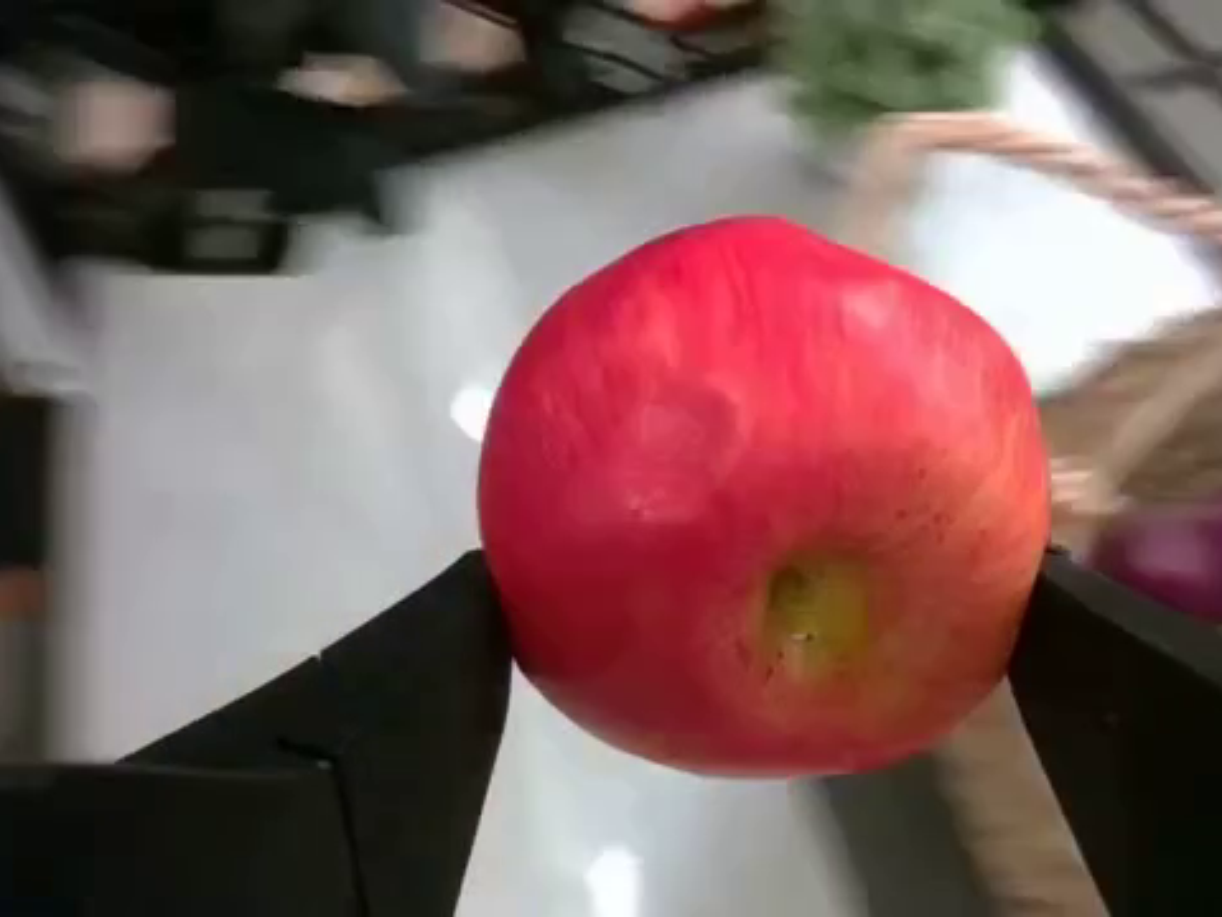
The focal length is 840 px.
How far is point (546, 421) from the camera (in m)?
0.085
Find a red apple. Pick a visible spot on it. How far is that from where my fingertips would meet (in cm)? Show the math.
Where the fingertips would meet: pixel (782, 597), depth ≈ 10.9 cm
Red apple: pixel (765, 492), depth ≈ 7.9 cm
Ahead = object depth - fingertip depth = 7.9 - 10.9 = -3.0 cm
Right of the fingertips ≈ -0.4 cm
Down from the fingertips ≈ -1.5 cm
Distance = √(ahead² + right² + down²) = √((-3.0)² + (-0.4)² + (-1.5)²) = 3.4 cm
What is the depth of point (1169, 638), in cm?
7.8
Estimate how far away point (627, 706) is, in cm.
9.1
